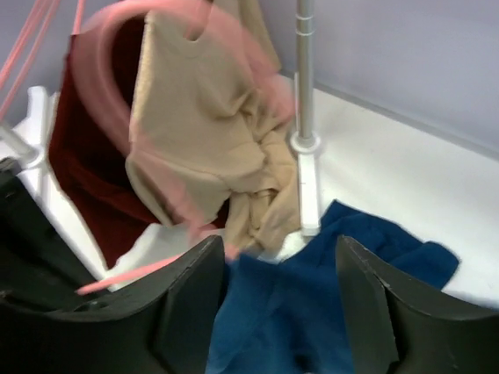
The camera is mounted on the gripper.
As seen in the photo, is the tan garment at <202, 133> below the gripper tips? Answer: No.
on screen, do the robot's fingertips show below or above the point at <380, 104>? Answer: Below.
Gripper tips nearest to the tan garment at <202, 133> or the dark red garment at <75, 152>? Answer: The dark red garment.
